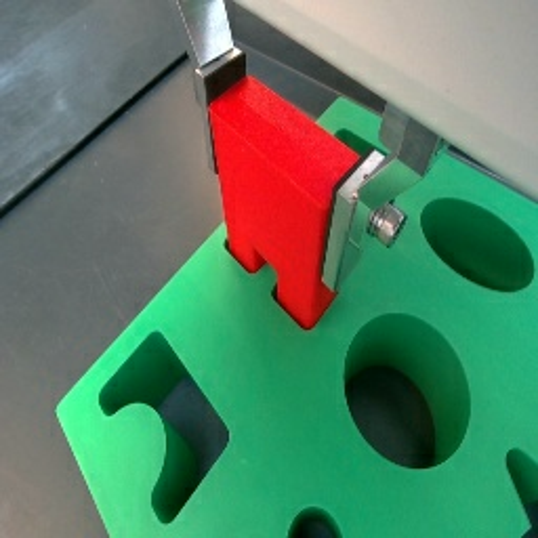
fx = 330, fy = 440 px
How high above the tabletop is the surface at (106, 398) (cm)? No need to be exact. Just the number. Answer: 5
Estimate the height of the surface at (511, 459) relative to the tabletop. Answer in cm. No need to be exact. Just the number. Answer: 5
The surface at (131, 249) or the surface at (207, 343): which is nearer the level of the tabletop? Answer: surface at (131, 249)
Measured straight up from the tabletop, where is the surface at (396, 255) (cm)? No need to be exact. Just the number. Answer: 5
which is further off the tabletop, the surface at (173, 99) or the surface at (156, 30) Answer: surface at (156, 30)
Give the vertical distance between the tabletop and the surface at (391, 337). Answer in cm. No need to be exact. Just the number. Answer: 3
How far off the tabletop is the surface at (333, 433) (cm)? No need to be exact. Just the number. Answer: 5
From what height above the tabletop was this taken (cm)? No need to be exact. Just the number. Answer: 20
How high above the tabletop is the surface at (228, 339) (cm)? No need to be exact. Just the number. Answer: 5
